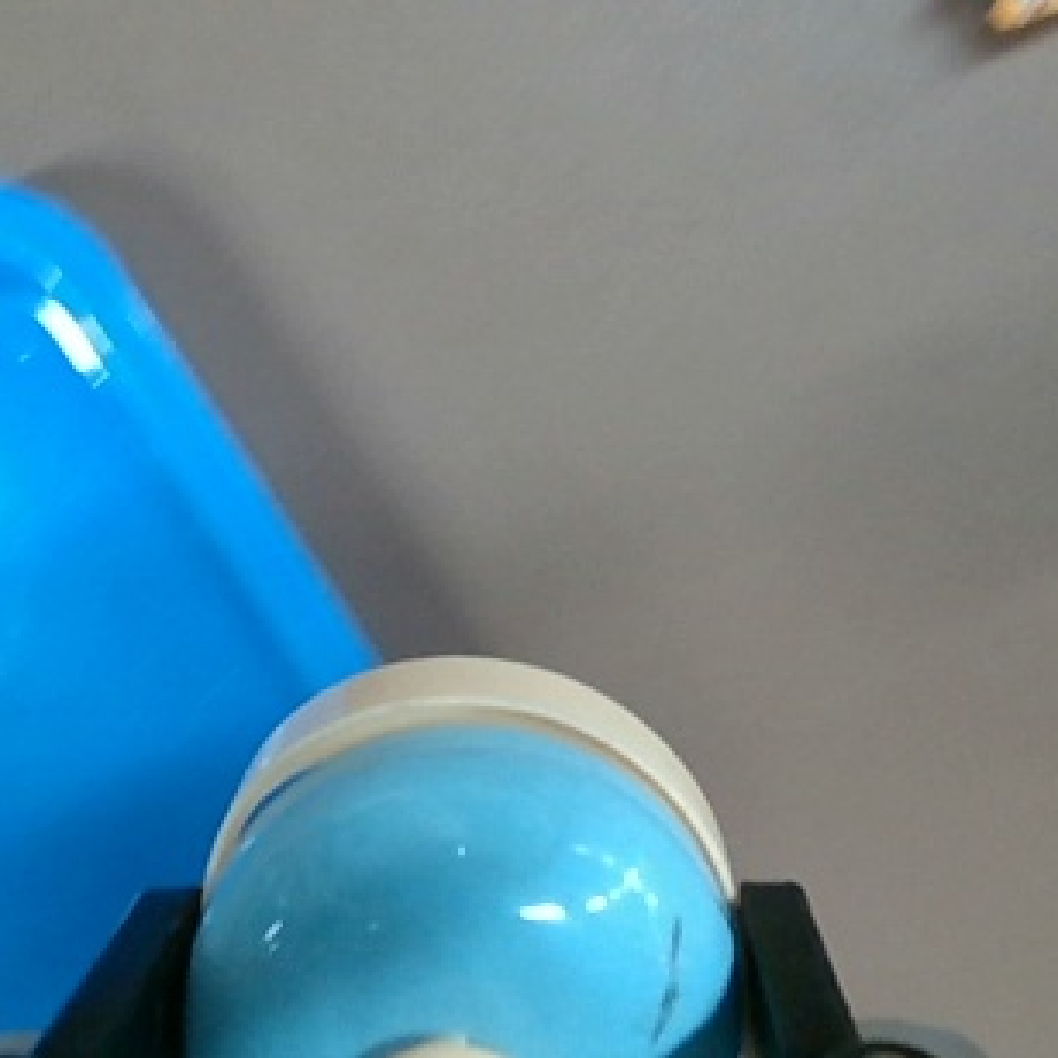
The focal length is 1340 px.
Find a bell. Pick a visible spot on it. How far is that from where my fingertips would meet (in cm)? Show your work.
Where the fingertips would meet: at (467, 942), depth ≈ 16.4 cm
Bell: at (463, 1004), depth ≈ 11.9 cm
Forward = object depth - fingertip depth = 11.9 - 16.4 = -4.5 cm
Right of the fingertips ≈ 0.3 cm
Down from the fingertips ≈ -1.1 cm
Distance = √(forward² + right² + down²) = √((-4.5)² + 0.3² + (-1.1)²) = 4.6 cm
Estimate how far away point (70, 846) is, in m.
0.331
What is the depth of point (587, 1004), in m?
0.121
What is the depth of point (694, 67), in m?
0.312
